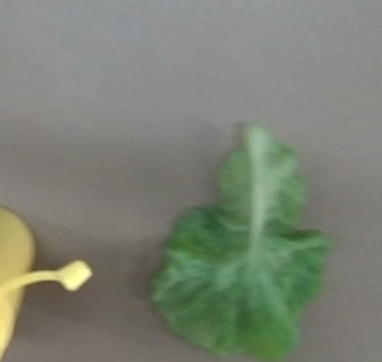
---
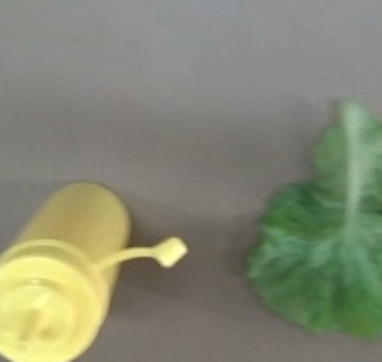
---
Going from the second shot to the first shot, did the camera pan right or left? right
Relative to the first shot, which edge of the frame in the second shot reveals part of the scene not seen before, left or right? left
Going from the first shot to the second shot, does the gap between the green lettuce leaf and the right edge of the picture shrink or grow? shrink
